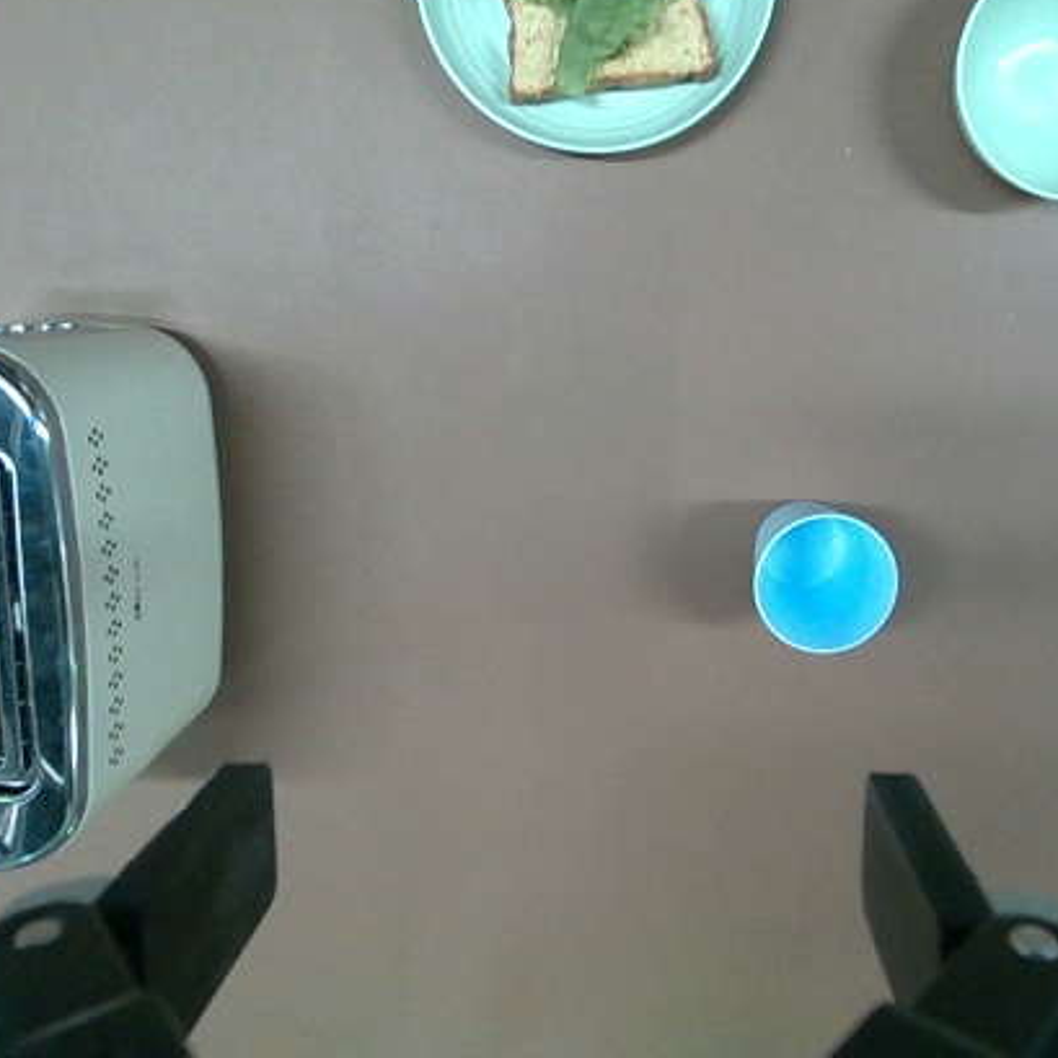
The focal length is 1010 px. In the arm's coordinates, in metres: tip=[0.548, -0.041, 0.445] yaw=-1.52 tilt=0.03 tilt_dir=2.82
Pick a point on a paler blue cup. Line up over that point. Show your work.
Paler blue cup: at (823, 567)
Spot straight below the gripper: (626, 463)
Error right in the picture: about 0.116 m
Error up in the picture: about -0.062 m
Picture right, in the arm's axes = (cos(yaw), sin(yaw)) = (cos(-1.52), sin(-1.52)) = (0.051, -0.999)
Picture up, in the arm's axes = (-sin(yaw), cos(yaw)) = (0.999, 0.051)
Move = error right * picture right + error up * picture up = 0.116 * (0.051, -0.999) + (-0.062) * (0.999, 0.051) = (-0.056, -0.119) m
New position = tip + move = (0.548, -0.041) + (-0.056, -0.119) = (0.492, -0.160) m
Length of the move = sqrt((-0.056)^2 + (-0.119)^2) = 0.132 m
Lined up already (within 0.02 m)? 0.132 >= 0.02, so no
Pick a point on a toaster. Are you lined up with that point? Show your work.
Toaster: at (24, 461)
Spot straight below the gripper: (626, 463)
Error right in the picture: about -0.258 m
Error up in the picture: about 0.029 m
Picture right, in the arm's axes = (cos(yaw), sin(yaw)) = (cos(-1.52), sin(-1.52)) = (0.051, -0.999)
Picture up, in the arm's axes = (-sin(yaw), cos(yaw)) = (0.999, 0.051)
Move = error right * picture right + error up * picture up = -0.258 * (0.051, -0.999) + 0.029 * (0.999, 0.051) = (0.016, 0.259) m
New position = tip + move = (0.548, -0.041) + (0.016, 0.259) = (0.564, 0.218) m
Length of the move = sqrt(0.016^2 + 0.259^2) = 0.259 m
Lined up (within 0.02 m)? 0.259 >= 0.02, so no
